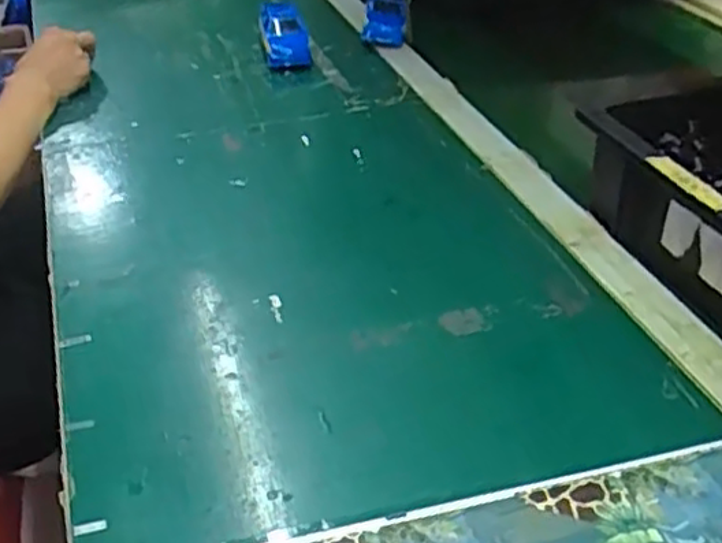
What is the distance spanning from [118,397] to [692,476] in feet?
1.149

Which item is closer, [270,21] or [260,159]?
[260,159]

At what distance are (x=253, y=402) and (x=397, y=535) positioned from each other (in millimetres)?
132

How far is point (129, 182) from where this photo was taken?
0.761m

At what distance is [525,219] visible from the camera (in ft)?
2.278

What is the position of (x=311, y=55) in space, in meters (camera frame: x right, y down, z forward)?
(-0.058, -0.245, 0.957)

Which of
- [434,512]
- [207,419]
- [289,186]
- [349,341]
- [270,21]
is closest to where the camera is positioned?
[434,512]

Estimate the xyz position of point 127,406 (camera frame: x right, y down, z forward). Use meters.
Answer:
(-0.150, 0.087, 0.521)

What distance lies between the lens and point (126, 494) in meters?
0.464

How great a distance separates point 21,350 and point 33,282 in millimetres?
89

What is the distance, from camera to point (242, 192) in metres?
0.748

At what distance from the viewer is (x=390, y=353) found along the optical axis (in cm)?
55.9

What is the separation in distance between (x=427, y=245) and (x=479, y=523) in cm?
26.0

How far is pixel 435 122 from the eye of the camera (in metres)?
0.825

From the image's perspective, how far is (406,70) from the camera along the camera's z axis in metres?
1.030

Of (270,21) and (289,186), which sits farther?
(270,21)

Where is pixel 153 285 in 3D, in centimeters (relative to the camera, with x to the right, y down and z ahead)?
(-16.1, 1.1, 63.7)

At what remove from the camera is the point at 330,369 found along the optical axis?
0.546m

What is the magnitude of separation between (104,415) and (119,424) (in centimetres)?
1.4

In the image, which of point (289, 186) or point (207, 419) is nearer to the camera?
point (207, 419)

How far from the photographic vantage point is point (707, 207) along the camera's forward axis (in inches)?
22.31

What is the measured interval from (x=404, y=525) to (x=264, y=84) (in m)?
0.615

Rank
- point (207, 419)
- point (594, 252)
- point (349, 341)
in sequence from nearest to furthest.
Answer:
point (207, 419), point (349, 341), point (594, 252)
